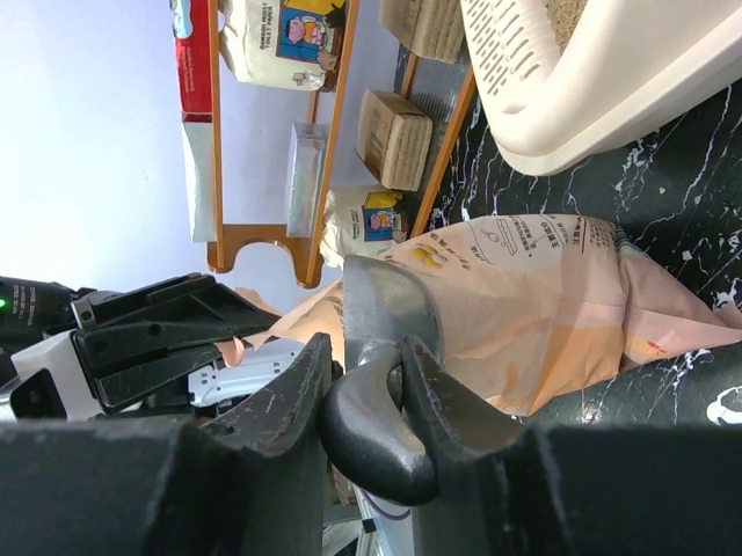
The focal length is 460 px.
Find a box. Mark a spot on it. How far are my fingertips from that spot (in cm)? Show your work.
Where the fingertips would meet: pixel (370, 342), depth ~ 14.9 cm
Box: pixel (395, 132), depth ~ 58.7 cm
Forward = object depth - fingertip depth = 58.7 - 14.9 = 43.8 cm
Right of the fingertips ~ 2.8 cm
Down from the fingertips ~ -21.4 cm
Distance = sqrt(forward**2 + right**2 + down**2) = sqrt(43.8**2 + 2.8**2 + (-21.4)**2) = 48.8 cm
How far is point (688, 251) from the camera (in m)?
0.294
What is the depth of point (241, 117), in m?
0.776
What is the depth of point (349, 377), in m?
0.109
